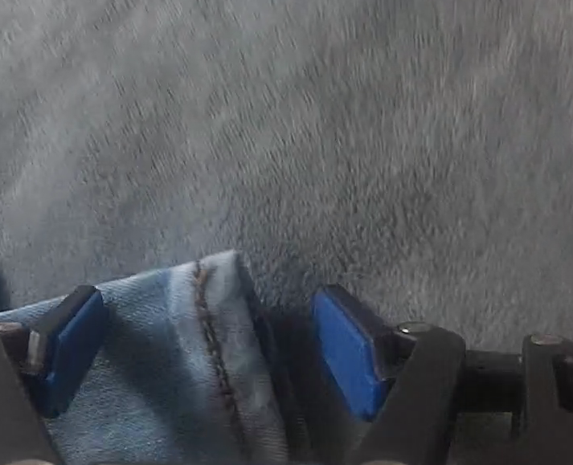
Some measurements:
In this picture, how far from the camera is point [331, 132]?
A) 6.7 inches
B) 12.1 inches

A

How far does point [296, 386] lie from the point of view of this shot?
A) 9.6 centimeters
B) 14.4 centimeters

B

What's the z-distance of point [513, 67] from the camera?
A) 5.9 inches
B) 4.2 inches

A

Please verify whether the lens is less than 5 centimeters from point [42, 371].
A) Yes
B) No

B

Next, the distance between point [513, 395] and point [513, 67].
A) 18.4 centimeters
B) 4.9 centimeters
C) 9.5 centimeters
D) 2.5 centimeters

C

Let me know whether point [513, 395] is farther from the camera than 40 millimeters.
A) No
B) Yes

B

